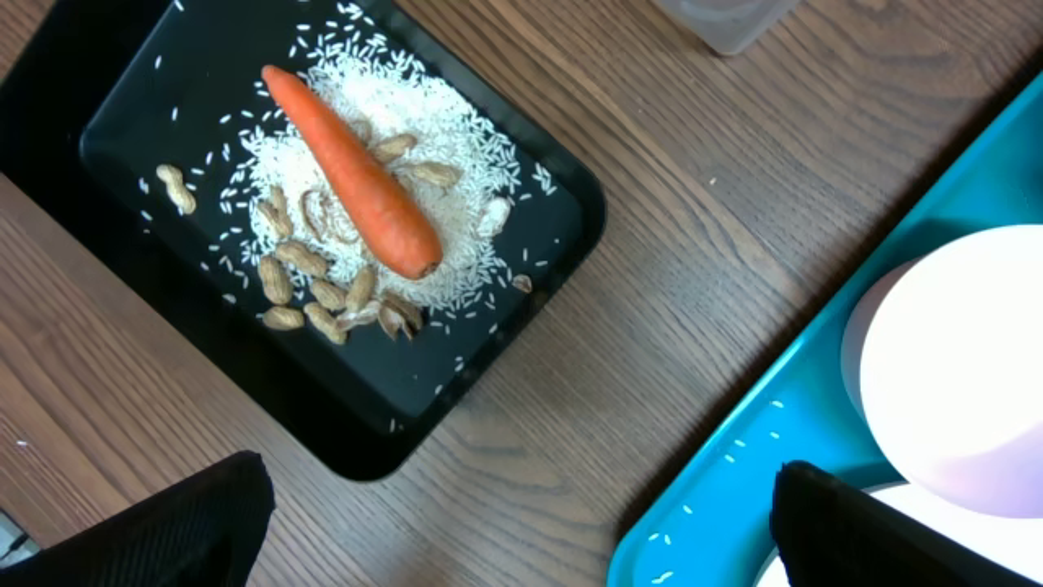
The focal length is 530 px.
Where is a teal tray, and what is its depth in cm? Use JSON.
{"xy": [696, 543], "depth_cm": 27.6}
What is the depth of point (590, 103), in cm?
26.6
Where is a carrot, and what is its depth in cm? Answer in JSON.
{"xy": [396, 230], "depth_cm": 24.1}
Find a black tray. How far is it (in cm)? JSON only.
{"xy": [334, 392], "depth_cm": 29.1}
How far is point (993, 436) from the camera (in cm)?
24.7
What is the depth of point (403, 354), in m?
0.285
